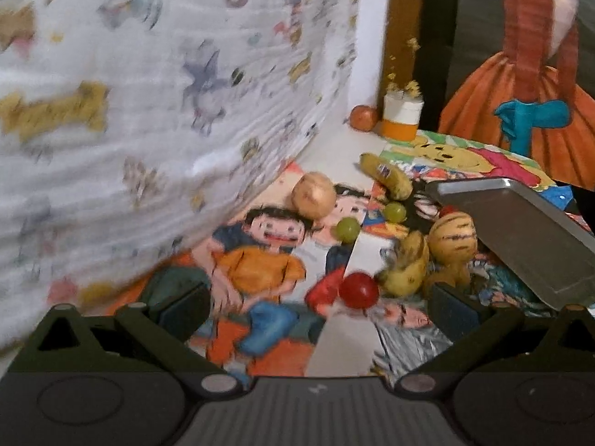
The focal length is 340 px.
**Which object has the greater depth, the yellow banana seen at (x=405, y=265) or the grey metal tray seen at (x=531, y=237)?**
grey metal tray

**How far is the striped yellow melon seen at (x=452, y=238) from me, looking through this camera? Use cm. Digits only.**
30.5

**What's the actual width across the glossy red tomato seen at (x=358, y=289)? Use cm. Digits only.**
3.0

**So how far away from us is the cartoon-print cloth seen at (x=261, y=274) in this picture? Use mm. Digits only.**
286

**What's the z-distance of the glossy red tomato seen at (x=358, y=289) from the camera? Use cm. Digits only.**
25.5

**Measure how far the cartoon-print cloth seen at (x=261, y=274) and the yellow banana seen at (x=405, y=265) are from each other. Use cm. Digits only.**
12.3

